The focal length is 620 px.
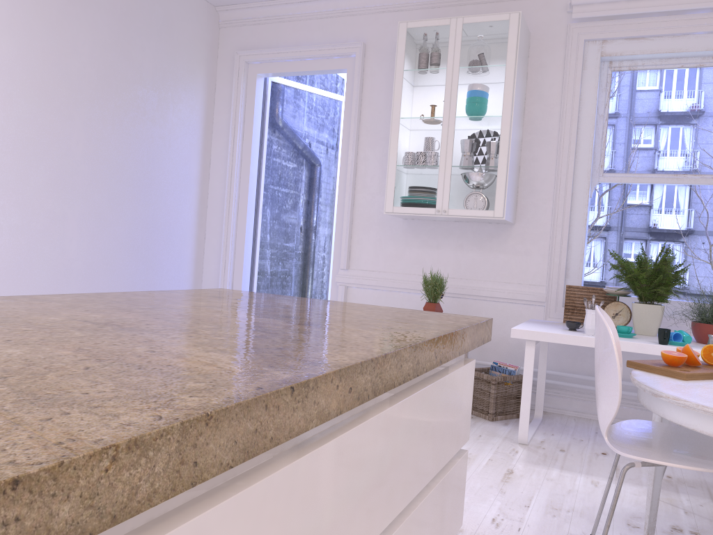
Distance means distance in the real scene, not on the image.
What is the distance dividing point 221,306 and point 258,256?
436 centimetres

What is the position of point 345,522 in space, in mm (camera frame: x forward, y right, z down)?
(610, -11, 251)

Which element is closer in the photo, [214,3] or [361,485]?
[361,485]

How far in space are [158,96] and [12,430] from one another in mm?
4728

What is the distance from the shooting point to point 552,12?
417 centimetres

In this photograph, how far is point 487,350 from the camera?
432 cm

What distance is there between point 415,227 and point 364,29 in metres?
1.58

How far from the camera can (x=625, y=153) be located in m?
4.12

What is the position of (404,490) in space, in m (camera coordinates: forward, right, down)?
(0.78, 0.06, 0.28)

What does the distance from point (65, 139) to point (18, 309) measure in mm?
3524

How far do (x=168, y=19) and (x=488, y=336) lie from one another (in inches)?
172

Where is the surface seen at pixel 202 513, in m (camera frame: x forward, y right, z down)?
(0.39, -0.10, 0.16)

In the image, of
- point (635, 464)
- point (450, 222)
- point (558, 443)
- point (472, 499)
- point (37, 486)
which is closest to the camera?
point (37, 486)

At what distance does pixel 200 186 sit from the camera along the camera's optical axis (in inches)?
204

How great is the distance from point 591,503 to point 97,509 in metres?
2.62

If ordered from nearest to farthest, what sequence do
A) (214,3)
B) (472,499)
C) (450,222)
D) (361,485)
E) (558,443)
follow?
(361,485) → (472,499) → (558,443) → (450,222) → (214,3)

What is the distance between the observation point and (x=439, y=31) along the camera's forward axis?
13.4ft

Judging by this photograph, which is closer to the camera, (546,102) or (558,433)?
(558,433)

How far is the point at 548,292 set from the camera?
4153 mm

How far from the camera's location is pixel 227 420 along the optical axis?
0.41 meters

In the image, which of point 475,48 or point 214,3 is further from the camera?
point 214,3

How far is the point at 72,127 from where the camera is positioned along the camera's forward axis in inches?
156

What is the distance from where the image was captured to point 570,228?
415 centimetres
